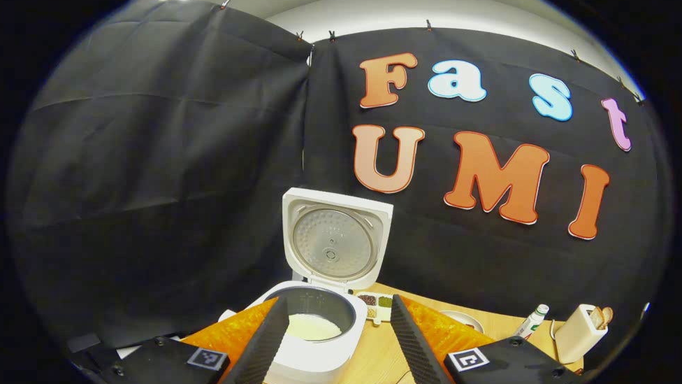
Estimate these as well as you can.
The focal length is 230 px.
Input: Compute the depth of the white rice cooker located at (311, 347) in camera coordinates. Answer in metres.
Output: 0.27 meters
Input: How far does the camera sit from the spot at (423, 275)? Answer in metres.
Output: 0.77 meters
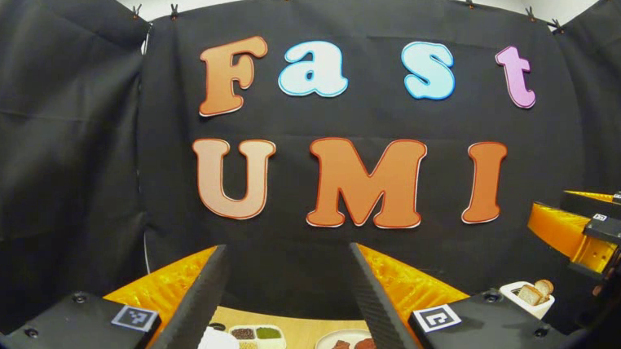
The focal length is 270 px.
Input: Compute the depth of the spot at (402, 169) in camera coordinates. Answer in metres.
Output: 0.73 meters
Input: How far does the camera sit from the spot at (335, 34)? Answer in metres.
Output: 0.78 meters
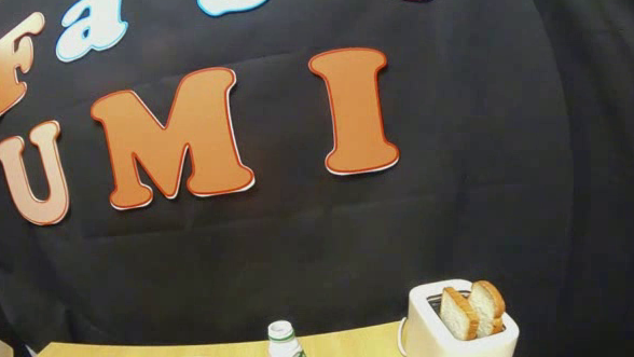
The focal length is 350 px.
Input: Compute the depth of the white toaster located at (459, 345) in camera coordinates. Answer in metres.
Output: 0.36 meters
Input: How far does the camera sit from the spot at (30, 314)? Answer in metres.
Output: 0.81 meters
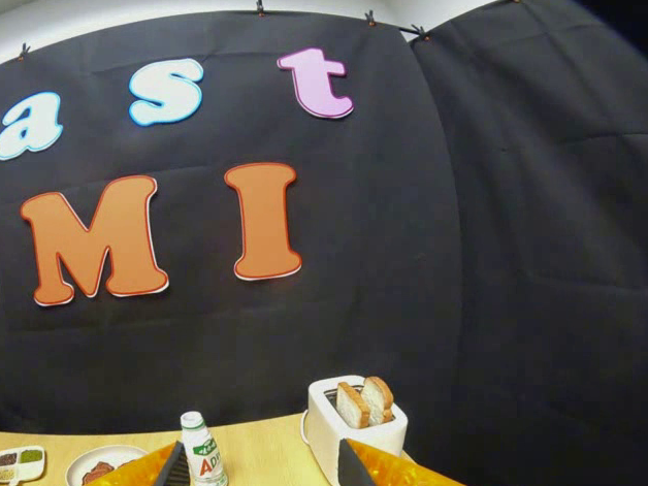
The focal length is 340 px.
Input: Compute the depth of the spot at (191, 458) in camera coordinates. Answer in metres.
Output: 0.38 meters
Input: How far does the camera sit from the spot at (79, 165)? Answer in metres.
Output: 0.61 meters
